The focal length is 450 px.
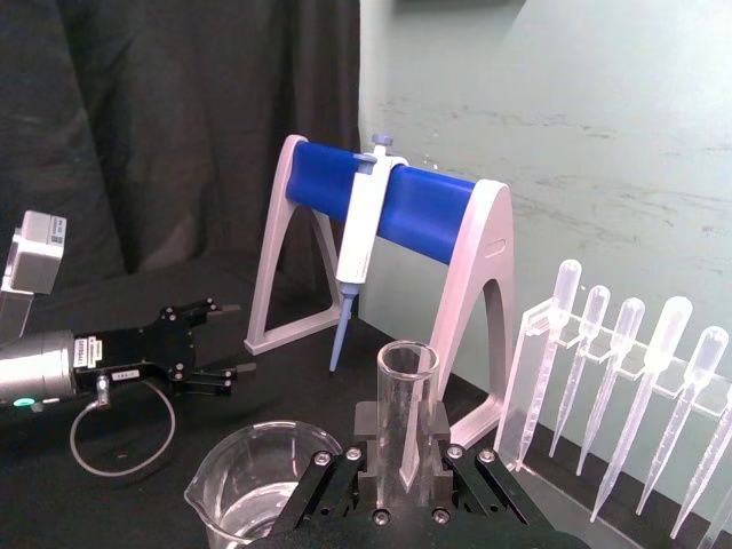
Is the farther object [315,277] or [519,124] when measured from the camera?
[315,277]

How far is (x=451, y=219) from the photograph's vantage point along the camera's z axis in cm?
36.9

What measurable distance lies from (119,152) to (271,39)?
325mm

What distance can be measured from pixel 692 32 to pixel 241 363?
683 millimetres

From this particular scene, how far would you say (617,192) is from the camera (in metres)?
0.643

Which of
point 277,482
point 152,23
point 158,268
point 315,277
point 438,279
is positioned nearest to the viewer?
point 277,482

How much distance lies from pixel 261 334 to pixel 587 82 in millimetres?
574

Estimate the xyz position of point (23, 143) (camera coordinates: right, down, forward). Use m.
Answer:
(-0.476, -0.184, 0.621)

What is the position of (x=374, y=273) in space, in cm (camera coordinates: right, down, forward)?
(2.2, -0.3, 107.3)

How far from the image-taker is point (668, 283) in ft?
2.064

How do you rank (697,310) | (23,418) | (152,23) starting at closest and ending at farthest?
(23,418), (697,310), (152,23)

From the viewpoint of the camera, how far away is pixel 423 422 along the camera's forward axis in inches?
5.34

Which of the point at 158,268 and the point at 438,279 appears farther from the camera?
the point at 438,279

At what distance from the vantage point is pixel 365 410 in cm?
15.1

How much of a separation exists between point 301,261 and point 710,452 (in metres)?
0.836

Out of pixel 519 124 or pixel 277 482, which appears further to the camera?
pixel 519 124

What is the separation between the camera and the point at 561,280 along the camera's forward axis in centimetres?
32.5

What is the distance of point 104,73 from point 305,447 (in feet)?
2.117

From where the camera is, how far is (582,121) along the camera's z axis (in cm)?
65.0

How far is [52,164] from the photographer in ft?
2.135

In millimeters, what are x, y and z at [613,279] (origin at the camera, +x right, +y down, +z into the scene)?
(377, 7, 681)

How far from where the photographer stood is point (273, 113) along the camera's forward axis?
2.747ft

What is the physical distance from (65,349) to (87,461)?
130 mm
